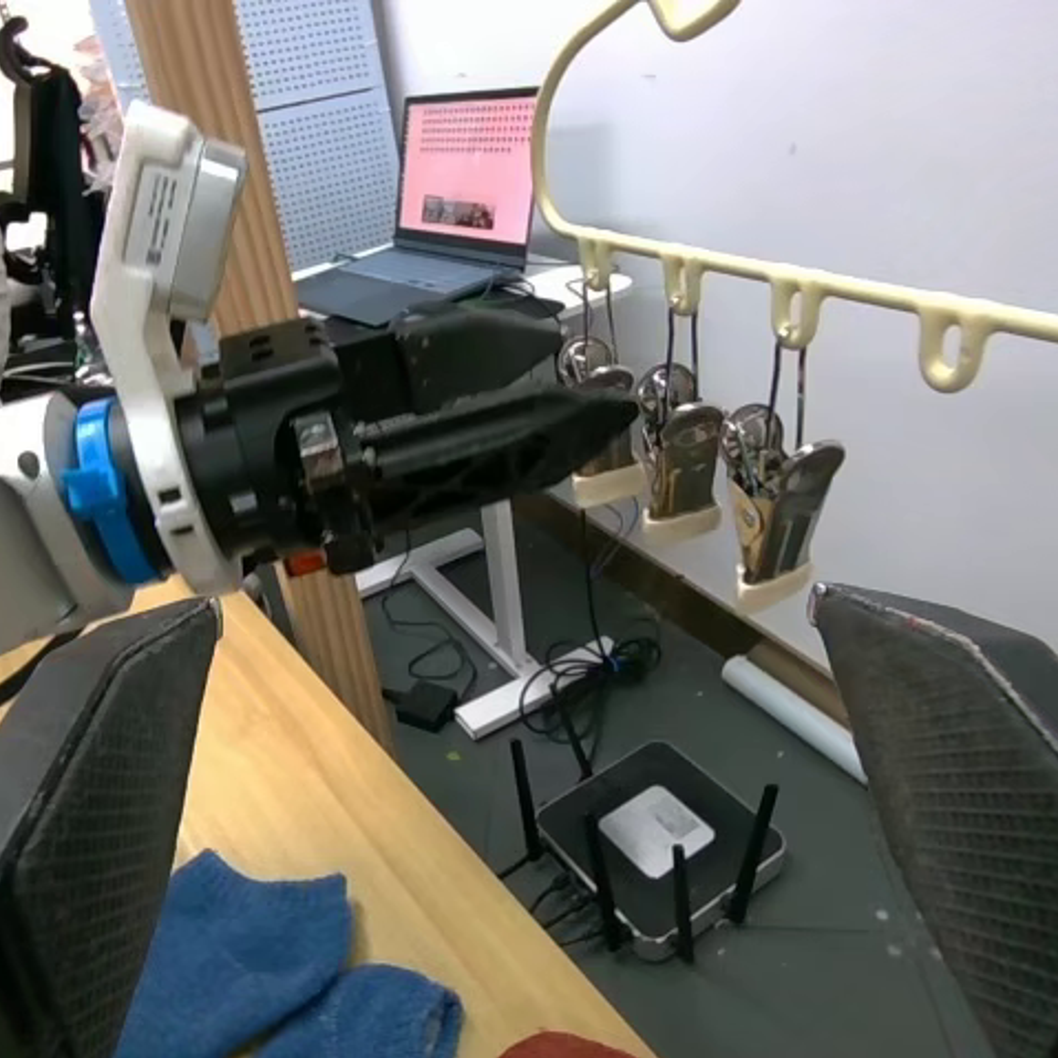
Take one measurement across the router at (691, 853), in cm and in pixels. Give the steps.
Actual size ≈ 29.2 cm
Endpoints: (526, 842), (782, 859)
Apparent size = √((782 - 526)² + (859 - 842)²) = 257 px
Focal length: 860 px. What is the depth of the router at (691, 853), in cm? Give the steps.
Depth = focal length · actual size / apparent size = 860 · 29.2 / 257 = 97.7 cm
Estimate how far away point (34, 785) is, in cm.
6.3
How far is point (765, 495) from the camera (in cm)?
19.5
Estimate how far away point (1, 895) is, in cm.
5.7
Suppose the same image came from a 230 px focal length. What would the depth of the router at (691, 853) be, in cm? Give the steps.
Depth = focal length · actual size / apparent size = 230 · 29.2 / 257 = 26.1 cm
